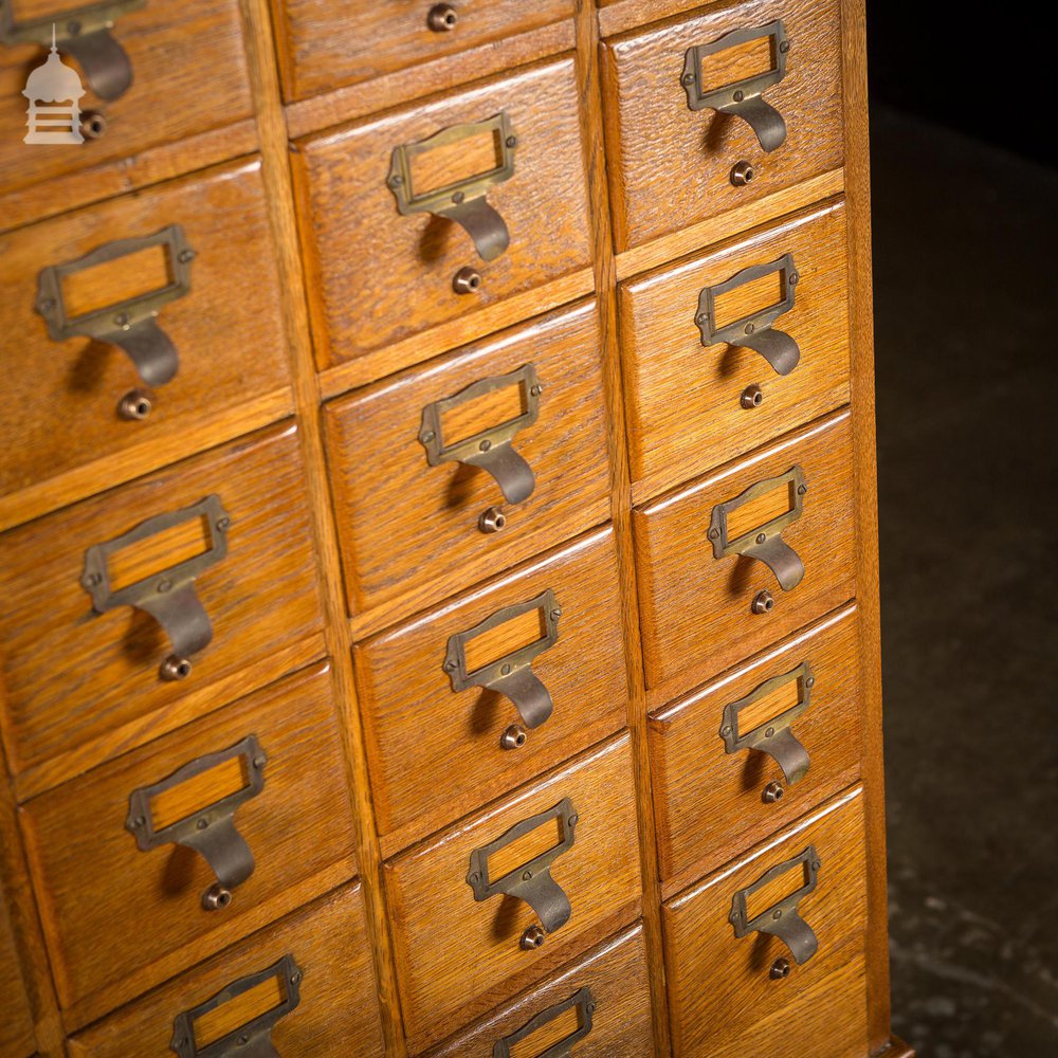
Looking through the camera, the wooden drawer @ [180, 869] is about 1.29m away.
For the point at [544, 666] versus the aged brass hardware @ [167, 583], closer to the camera is the aged brass hardware @ [167, 583].
Relative to the camera, the point at [708, 652] sits at a depth of 1.51m.
Along the camera's viewing axis, the point at [808, 637] is 1.58m out.
